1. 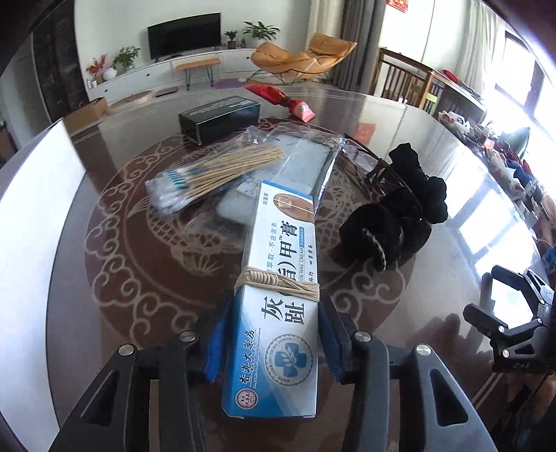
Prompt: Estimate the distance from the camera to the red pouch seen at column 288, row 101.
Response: ~30.0 cm

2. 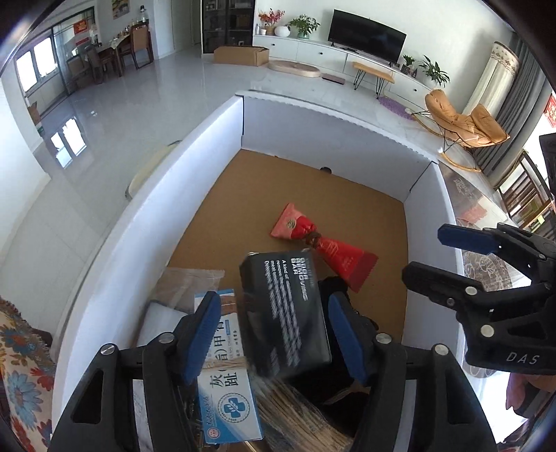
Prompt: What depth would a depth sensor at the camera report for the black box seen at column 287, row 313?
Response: ~13.8 cm

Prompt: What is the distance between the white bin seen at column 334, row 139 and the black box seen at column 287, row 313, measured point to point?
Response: ~24.1 cm

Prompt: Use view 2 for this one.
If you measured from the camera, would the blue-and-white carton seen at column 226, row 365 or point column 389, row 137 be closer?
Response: the blue-and-white carton seen at column 226, row 365

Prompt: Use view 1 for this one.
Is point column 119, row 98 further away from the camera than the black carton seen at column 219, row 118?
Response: yes

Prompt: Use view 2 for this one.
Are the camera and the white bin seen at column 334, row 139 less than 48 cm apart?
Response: yes

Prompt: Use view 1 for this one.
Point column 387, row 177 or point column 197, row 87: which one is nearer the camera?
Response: point column 387, row 177

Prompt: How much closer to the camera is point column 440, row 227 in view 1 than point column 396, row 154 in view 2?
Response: 4.4 cm

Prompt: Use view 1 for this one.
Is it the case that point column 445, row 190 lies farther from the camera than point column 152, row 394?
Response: yes

